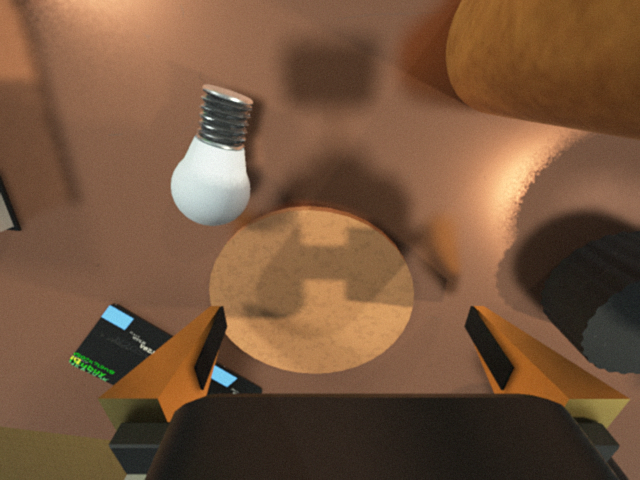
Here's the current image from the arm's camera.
remaining fingertip advance to the card? -> It's 0.5 inches.
How much approach distance remains between the fingertips and the coaster at x=312, y=290? -> The coaster at x=312, y=290 is 0.3 inches ahead.
Determine the left-right offset of the bulb from the fingertips. -> 1.6 inches to the left, roughly.
